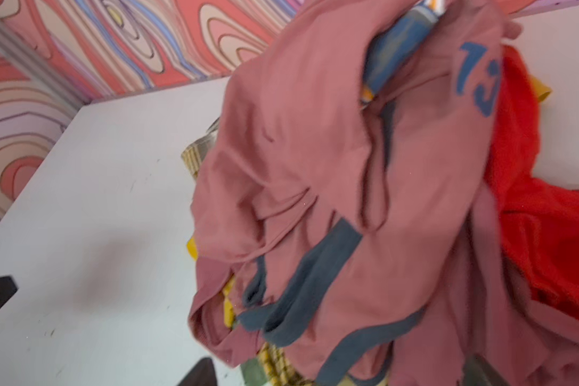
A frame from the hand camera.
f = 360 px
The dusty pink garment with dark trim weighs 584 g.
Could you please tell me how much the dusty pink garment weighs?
It weighs 584 g.
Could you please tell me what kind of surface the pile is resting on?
It is resting on a plain white, flat surface.
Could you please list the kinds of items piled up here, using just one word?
Clothes
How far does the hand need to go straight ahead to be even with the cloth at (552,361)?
In the gripper's forward direction, the gap from the tips to the cloth at (552,361) measures 68 mm.
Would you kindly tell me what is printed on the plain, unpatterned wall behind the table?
The backdrop isn't plain; it is covered in a colourful swirling pattern.
